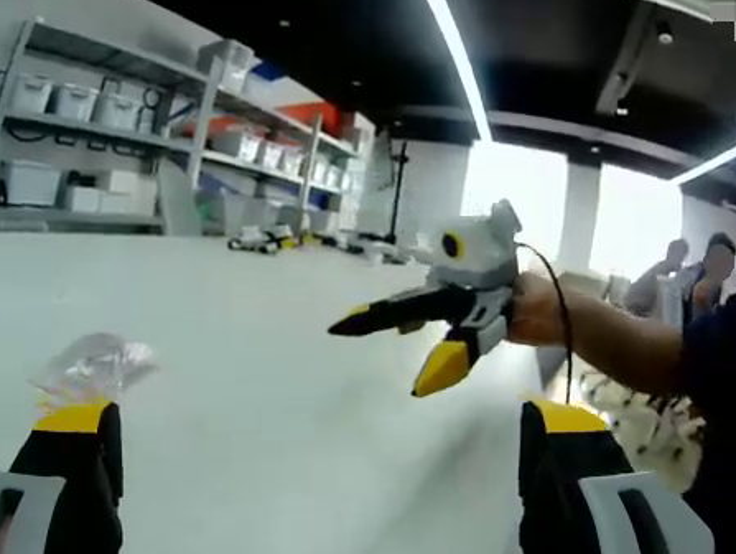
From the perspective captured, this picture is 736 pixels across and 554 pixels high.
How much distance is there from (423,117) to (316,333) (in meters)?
5.922

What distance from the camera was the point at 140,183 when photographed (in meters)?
2.051

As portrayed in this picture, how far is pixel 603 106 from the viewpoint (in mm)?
3593

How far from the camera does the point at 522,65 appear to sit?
3329mm

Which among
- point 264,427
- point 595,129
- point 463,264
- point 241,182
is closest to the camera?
point 264,427

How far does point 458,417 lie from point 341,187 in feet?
14.818

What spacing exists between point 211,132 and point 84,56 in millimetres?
1519

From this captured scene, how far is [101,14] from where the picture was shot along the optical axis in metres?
1.593

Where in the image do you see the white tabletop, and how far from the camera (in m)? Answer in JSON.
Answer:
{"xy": [284, 356], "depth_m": 0.408}

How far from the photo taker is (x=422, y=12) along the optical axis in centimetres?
258.0

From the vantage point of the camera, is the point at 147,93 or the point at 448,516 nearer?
the point at 448,516

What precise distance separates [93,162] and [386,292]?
262.5cm

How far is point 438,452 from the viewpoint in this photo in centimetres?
27.1

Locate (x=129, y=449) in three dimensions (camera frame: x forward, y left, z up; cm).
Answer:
(17.7, 15.8, -12.3)

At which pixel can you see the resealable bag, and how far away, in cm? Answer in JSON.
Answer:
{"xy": [94, 363], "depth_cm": 23.3}

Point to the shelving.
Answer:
[117, 139]

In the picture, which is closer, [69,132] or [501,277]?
[501,277]

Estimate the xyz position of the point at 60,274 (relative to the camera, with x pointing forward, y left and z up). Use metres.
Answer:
(0.444, 0.544, -0.005)

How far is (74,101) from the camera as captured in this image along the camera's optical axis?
1.422m

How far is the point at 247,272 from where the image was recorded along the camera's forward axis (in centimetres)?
83.7
